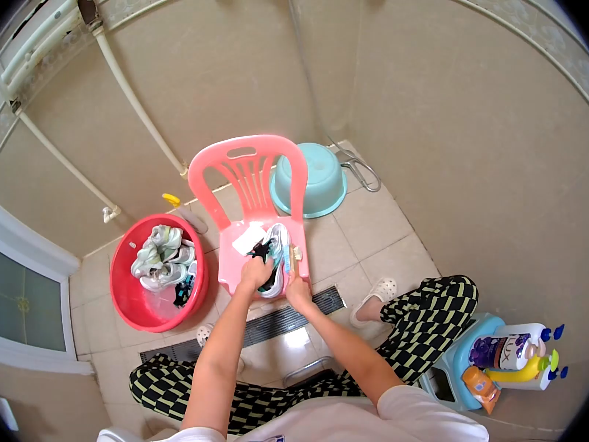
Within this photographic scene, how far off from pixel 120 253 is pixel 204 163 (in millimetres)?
790

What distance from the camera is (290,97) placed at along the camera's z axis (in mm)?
862

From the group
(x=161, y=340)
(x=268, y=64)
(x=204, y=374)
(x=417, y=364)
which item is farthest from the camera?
(x=161, y=340)

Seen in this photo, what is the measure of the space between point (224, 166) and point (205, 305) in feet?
2.12

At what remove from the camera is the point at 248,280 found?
52.1cm

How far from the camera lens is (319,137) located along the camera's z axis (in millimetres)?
1118

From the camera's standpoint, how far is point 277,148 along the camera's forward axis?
0.52 meters

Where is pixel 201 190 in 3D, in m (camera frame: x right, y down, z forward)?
(-0.250, -0.083, 0.574)

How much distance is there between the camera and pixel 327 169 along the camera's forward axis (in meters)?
0.93

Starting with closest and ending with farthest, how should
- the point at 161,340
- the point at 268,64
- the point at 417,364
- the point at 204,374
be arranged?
the point at 204,374, the point at 417,364, the point at 268,64, the point at 161,340

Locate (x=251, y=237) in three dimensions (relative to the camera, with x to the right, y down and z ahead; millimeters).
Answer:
(-136, 53, 713)

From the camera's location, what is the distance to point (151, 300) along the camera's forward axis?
2.902 ft

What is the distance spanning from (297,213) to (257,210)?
130 millimetres

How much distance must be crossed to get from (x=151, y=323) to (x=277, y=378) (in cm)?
63.8

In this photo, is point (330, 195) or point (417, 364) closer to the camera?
point (417, 364)

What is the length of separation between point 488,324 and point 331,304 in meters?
0.62

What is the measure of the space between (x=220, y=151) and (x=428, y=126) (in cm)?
65.4

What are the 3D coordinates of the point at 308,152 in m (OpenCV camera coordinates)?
(0.063, -0.298, 0.960)

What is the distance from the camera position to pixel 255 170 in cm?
57.4

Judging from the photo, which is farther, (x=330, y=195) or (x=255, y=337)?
(x=330, y=195)

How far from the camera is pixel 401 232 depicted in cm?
97.5

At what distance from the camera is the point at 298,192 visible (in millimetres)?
632

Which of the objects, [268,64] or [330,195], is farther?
[330,195]
